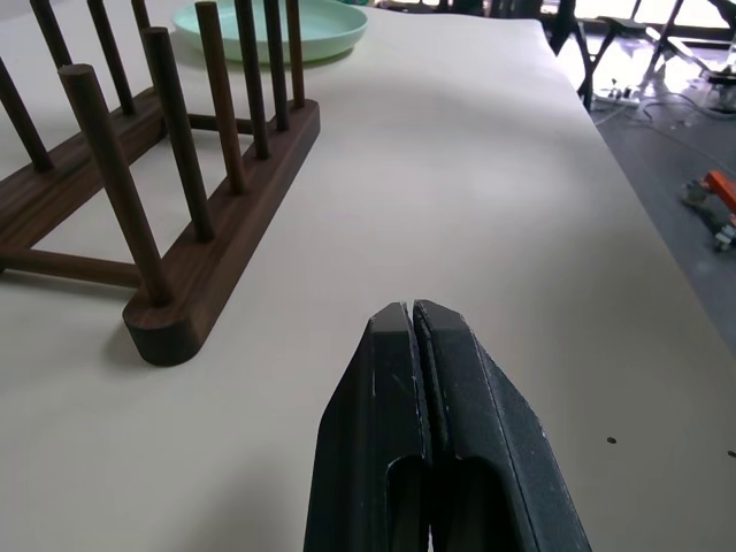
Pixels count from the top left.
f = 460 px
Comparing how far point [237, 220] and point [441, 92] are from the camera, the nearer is point [237, 220].
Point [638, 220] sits 253 mm from the camera.
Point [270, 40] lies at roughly 248 mm from the camera.
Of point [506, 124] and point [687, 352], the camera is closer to point [687, 352].
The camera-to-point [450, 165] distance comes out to 293 mm.
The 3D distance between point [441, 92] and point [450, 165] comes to 134 mm.
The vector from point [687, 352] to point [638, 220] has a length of 99 mm.
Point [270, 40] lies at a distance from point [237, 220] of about 111 mm.
